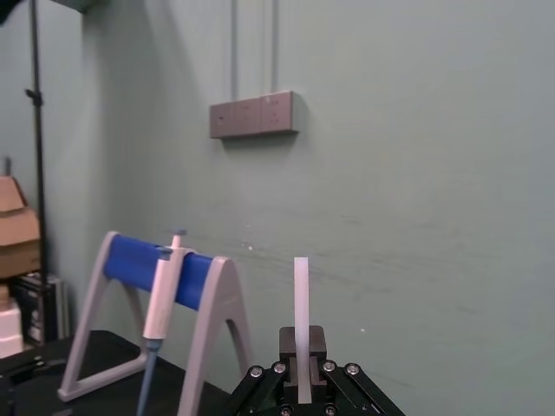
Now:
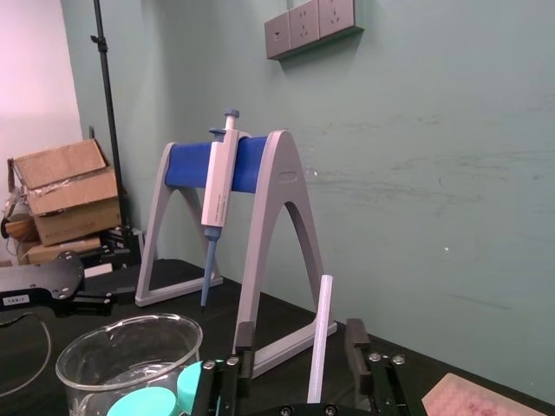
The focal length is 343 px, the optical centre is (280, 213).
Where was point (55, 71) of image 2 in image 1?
out of view
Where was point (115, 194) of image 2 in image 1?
[34, 239]
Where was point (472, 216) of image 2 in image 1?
[382, 304]
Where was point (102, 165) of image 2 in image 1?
[19, 206]
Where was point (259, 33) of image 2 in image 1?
[204, 113]
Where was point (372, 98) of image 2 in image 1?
[303, 191]
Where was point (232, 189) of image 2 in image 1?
[176, 301]
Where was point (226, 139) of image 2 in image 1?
[172, 258]
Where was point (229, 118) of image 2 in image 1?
[176, 237]
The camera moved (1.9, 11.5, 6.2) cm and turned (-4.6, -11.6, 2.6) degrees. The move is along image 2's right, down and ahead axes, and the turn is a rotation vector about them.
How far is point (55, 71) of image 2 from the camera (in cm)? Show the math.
Match in image 1: out of view, so can't triangulate
Depth ≈ 211.6 cm
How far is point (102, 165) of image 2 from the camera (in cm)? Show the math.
Match in image 1: (19, 206)
Lens distortion: small
With the camera's turn undone = (19, 206) rotated by (4.6, 11.6, -2.6) degrees = (114, 190)
Disparity in y = 190 - 165 = 25 px
Pixels from centre = 190 - 213 = -23 px
Depth = (focal length * move down - pixels from centre * move ahead) / disparity = (343 * 11.5 - (-23) * 6.2) / 25 = (3944.5 - (-142.6)) / 25 = 4087.1 / 25 = 163.5 cm
